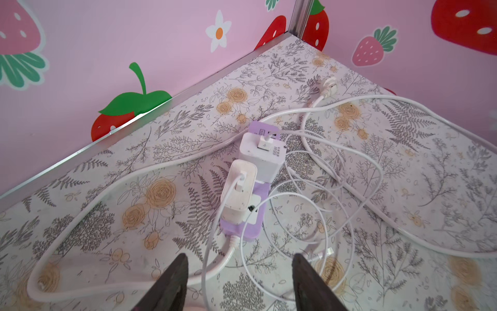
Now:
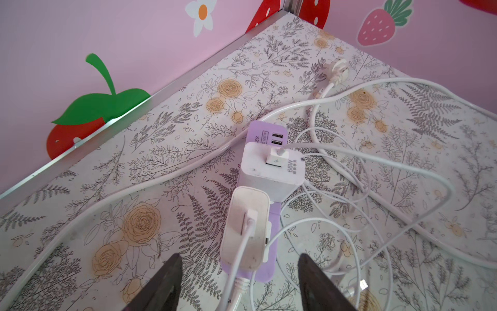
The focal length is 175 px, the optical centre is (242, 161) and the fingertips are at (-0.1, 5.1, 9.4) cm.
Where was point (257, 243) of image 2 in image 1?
[245, 195]
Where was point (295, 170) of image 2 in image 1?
[278, 154]
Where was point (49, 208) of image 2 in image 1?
[92, 176]
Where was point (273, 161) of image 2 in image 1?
[262, 145]
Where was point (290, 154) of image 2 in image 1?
[275, 141]
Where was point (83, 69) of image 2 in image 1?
[124, 73]
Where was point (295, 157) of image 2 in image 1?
[279, 145]
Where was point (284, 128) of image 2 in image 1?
[278, 129]
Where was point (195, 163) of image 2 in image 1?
[205, 151]
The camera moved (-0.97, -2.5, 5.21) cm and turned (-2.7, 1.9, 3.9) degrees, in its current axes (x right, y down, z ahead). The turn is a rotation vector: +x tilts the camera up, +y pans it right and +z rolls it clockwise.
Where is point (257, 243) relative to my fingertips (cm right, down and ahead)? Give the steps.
Match in image 1: (245, 195)
Lens distortion: small
Corrected for the turn = (245, 195) rotated by (2.7, -1.9, -3.9) degrees = (241, 186)
Shift in y = 186 - 243 = -57 px
Pixels from centre = 186 - 161 = 25 px
Depth = (focal length * move down - pixels from centre * move ahead) / shift = (175 * (-2.5) - 25 * 5.21) / (-57) = (-437.5 - 130.25) / (-57) = -567.75 / (-57) = 10.0 cm
Right of the camera ≈ 0.9 cm
Down from the camera ≈ 4.4 cm
From the fingertips = (right, down, depth) - fingertips = (0.9, 4.4, 10.0) - (-0.1, 5.1, 9.4) = (1.0, -0.7, 0.6) cm
Between the fingers? maybe
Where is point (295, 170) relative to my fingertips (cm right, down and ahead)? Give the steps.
Match in image 1: (278, 154)
Lens distortion: small
Corrected for the turn = (278, 154) rotated by (2.7, -1.9, -3.9) degrees = (271, 144)
Shift in y = 144 - 170 = -26 px
Pixels from centre = 144 - 161 = -17 px
Depth = (focal length * move down - pixels from centre * move ahead) / shift = (175 * (-2.5) - (-17) * 5.21) / (-26) = (-437.5 - (-88.57)) / (-26) = -348.93 / (-26) = 13.4 cm
Right of the camera = (x - centre x) * depth / focal length = (295 - 242) * 13.4 / 175 = 4.1 cm
Down from the camera = (y - centre y) * depth / focal length = (170 - 161) * 13.4 / 175 = 0.7 cm
From the fingertips = (right, down, depth) - fingertips = (4.1, 0.7, 13.4) - (-0.1, 5.1, 9.4) = (4.2, -4.4, 4.0) cm
Between the fingers? no
